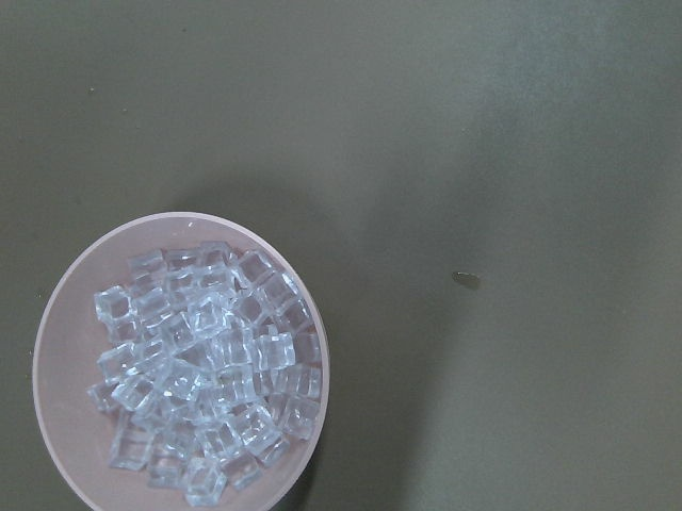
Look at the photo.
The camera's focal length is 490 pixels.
Does the camera see point [618, 83] at a greater distance than point [103, 232]? Write 1 for yes and 0 for no.
=> 0
Does the camera see point [134, 36] at a greater distance than point [398, 263]? Write 1 for yes and 0 for no.
=> 1
If you measured straight from point [524, 257] to point [618, 83] with a ruler, what would you get? (Unit: mm) Answer in a sentence.
=> The distance of point [524, 257] from point [618, 83] is about 145 mm.
How far does point [623, 432] lie from the point of view of this shot? (Unit: mm) Answer in a sentence.
=> The range from the camera to point [623, 432] is 338 mm.
Estimate the distance that separates point [623, 432] and point [103, 232]. (Unit: mm) Answer in a sentence.
=> distance from point [623, 432] to point [103, 232] is roughly 438 mm
